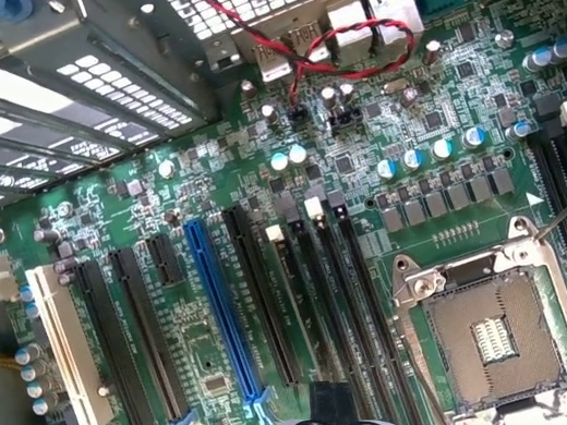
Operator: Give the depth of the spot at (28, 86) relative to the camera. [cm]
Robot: 12.8cm
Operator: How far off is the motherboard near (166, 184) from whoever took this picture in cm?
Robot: 21.9cm
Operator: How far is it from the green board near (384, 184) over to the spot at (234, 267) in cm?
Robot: 8.3cm
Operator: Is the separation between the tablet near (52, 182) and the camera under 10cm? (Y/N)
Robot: I can't find the tablet in this picture.
